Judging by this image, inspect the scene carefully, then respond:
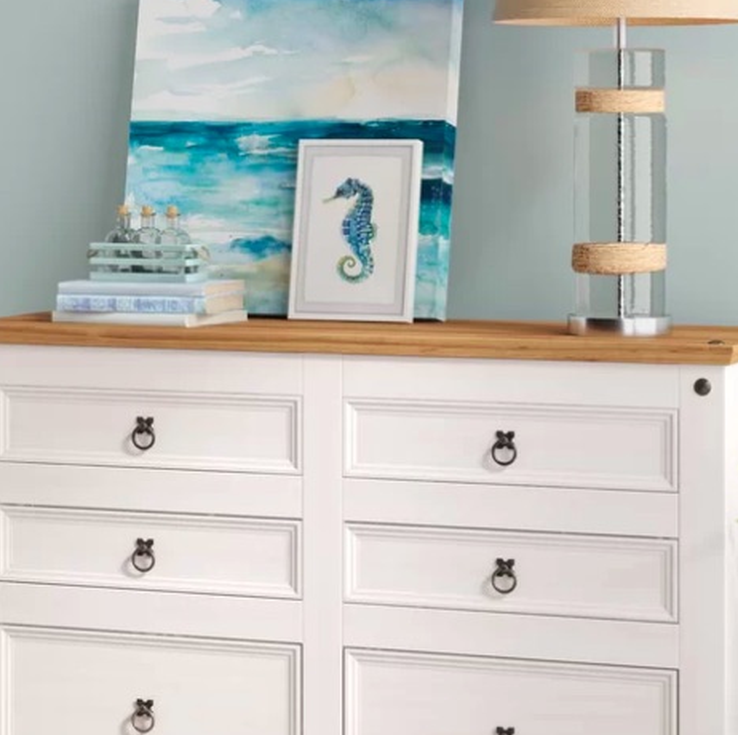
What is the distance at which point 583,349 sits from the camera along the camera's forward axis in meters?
2.91

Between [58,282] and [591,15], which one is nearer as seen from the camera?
[591,15]

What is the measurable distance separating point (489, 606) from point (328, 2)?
1127 millimetres

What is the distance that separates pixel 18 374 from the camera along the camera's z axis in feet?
10.5

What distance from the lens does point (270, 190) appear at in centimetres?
346

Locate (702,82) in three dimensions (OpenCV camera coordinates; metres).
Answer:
(0.56, -0.48, 3.32)

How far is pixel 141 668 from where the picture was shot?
3166 millimetres

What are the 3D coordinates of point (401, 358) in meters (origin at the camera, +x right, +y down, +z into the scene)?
(0.05, -0.01, 3.02)

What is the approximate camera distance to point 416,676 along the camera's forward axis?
3042mm

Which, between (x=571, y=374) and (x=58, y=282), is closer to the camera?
(x=571, y=374)

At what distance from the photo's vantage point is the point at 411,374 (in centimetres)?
302

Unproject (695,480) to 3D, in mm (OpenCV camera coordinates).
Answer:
(485, 167, 2894)

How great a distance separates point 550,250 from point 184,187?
0.67 meters

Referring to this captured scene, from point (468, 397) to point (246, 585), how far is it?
480 millimetres

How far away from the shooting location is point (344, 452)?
305 centimetres

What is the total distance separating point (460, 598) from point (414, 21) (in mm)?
1027

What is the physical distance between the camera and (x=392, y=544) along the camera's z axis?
10.00 feet

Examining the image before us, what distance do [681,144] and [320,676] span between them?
1094mm

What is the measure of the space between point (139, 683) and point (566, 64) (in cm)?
128

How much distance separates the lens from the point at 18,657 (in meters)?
3.23
